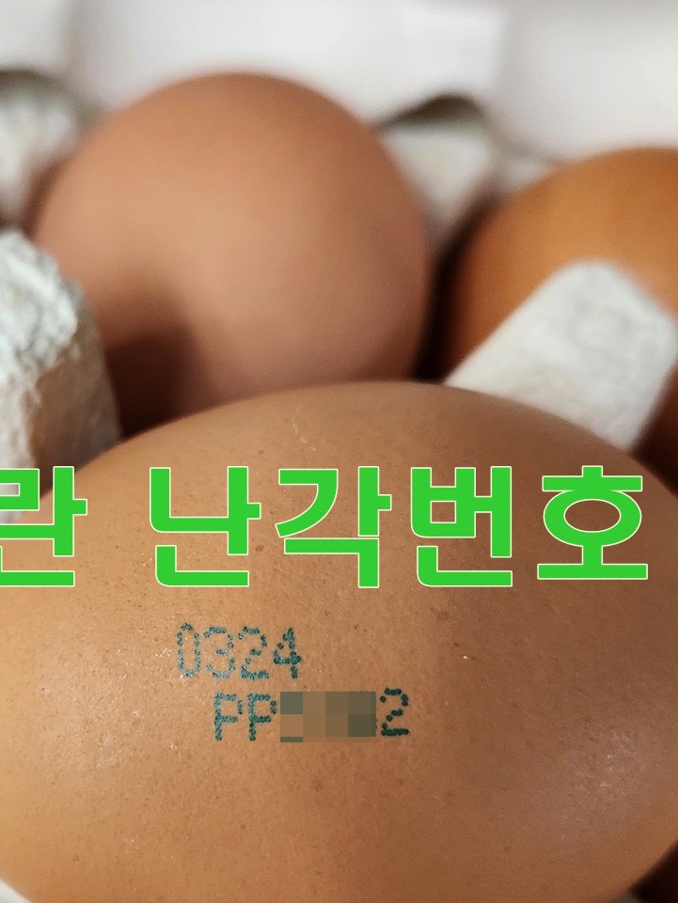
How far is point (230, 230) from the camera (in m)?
0.09
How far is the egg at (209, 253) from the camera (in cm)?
11.5
